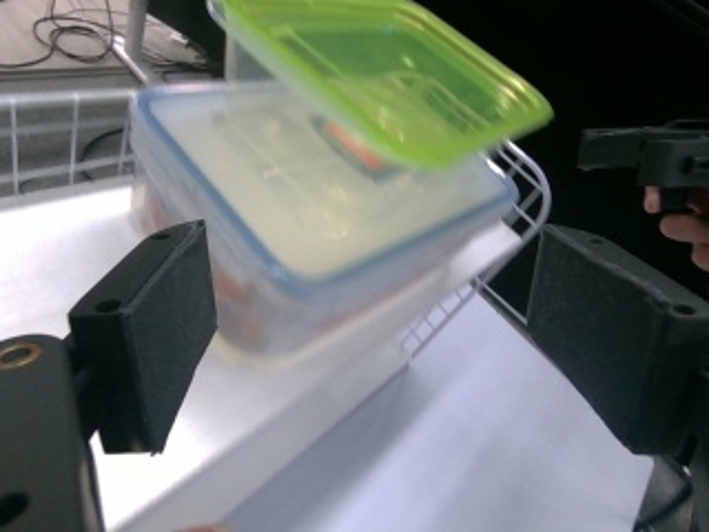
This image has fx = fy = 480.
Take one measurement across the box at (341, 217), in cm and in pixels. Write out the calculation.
True span: about 18.9 cm
Edge pixels: (142, 217), (501, 217)
Apparent span = 501 - 142 = 359 px
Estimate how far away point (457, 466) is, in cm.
46.9
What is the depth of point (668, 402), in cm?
7.8
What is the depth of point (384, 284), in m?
0.23
